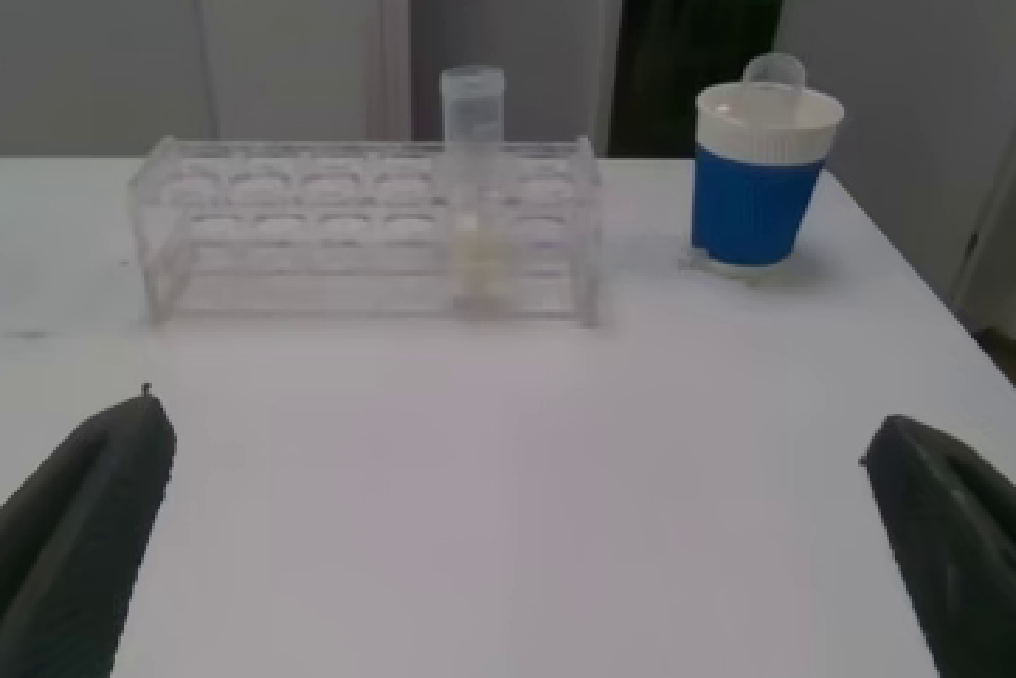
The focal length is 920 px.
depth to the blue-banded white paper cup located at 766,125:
47.4cm.
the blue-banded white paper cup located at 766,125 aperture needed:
7.0cm.
